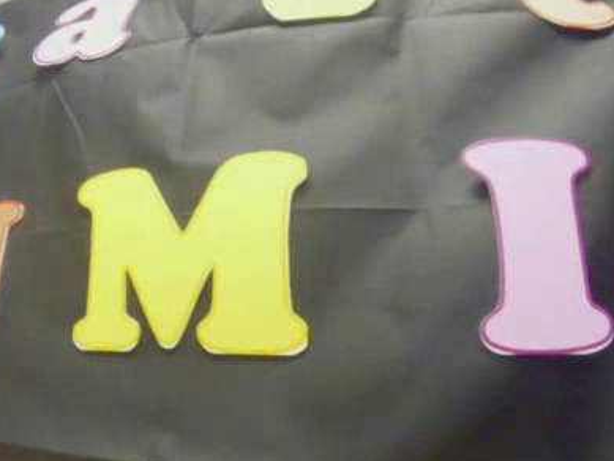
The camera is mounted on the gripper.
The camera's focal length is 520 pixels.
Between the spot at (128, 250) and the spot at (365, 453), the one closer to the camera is the spot at (365, 453).
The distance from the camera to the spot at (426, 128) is 669 mm.
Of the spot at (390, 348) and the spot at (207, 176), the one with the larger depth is the spot at (207, 176).
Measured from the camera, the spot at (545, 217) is 573 mm away.
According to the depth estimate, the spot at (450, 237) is 596 mm from the camera.
